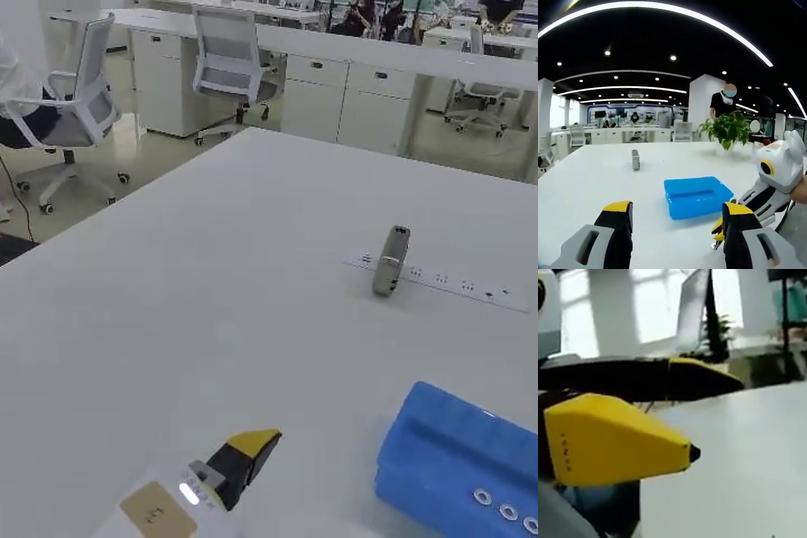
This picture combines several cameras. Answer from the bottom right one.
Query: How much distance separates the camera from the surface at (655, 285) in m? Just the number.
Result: 4.2
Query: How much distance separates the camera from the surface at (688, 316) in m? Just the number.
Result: 0.8
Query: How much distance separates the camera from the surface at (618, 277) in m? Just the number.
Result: 4.1
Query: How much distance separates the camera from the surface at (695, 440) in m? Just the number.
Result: 0.5
